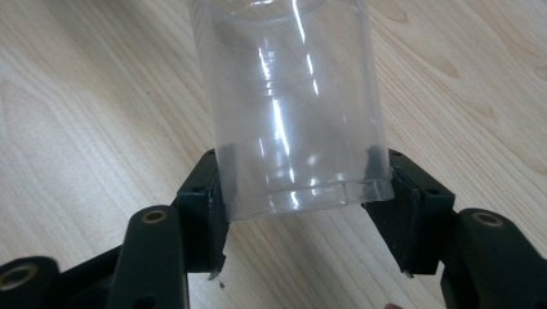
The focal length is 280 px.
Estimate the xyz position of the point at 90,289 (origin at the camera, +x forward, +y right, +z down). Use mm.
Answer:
(61, -40, 30)

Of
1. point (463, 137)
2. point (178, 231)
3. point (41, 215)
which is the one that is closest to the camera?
point (178, 231)

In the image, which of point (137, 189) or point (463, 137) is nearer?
point (137, 189)

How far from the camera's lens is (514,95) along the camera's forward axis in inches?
7.45

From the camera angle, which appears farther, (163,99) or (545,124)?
(545,124)

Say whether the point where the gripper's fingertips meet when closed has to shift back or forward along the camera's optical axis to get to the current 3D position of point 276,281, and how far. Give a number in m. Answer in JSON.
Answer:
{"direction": "forward", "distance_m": 0.031}

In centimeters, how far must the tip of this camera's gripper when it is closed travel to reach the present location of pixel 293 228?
5.0

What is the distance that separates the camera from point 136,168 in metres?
0.147

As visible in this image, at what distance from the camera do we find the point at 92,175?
5.63 inches

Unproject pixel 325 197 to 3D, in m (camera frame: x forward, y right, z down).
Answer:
(0.071, 0.013, 0.011)

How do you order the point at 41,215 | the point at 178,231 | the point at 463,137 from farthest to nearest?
the point at 463,137, the point at 41,215, the point at 178,231

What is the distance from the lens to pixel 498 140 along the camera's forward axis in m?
0.180

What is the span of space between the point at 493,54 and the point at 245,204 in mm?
218

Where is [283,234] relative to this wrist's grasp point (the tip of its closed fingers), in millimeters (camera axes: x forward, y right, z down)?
(36, -3, 36)

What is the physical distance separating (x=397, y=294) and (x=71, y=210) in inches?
6.87

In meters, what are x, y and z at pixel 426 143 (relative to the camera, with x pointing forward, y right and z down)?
(0.172, 0.095, -0.006)

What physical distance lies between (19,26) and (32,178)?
8.7 centimetres

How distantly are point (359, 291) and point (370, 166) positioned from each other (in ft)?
0.332

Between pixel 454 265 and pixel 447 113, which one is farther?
pixel 447 113

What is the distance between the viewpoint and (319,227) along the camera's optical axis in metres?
0.152

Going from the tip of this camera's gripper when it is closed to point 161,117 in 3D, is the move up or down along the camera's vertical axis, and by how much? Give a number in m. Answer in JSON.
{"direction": "up", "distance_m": 0.027}

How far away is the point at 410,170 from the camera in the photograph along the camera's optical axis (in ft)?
0.267

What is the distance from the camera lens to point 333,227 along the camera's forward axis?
0.153 m

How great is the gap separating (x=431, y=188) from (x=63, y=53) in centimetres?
18.9

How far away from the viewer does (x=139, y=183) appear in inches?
5.71

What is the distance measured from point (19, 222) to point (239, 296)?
0.112 meters

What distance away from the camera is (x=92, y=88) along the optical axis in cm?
15.3
